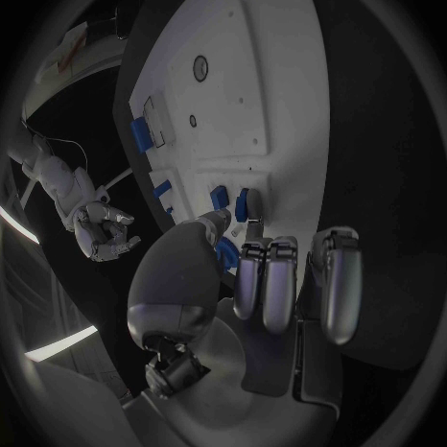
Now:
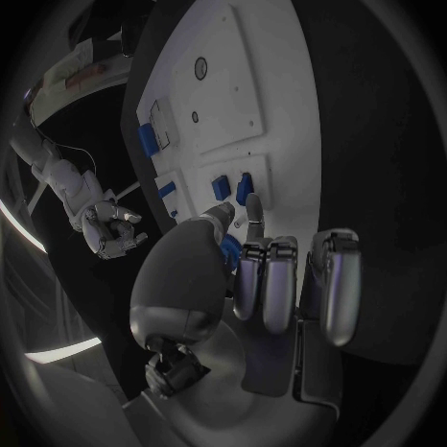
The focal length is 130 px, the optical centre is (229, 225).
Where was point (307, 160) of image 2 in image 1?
[309, 186]
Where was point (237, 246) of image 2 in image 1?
[233, 249]
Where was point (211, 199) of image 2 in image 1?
[208, 206]
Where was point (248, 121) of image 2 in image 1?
[252, 138]
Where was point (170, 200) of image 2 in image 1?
[165, 198]
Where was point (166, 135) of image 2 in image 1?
[161, 136]
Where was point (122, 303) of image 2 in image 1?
[117, 293]
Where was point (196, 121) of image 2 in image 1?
[193, 125]
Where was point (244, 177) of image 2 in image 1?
[243, 192]
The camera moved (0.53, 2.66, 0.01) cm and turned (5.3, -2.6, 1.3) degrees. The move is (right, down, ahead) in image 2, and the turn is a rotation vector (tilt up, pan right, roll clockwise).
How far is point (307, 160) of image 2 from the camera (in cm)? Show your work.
Same point in image 1: (309, 186)
Lens distortion: too large to triangulate
Estimated depth ≈ 9.9 cm
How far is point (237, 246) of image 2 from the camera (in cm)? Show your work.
Same point in image 1: (233, 249)
Lens distortion: too large to triangulate
Estimated depth ≈ 21.6 cm
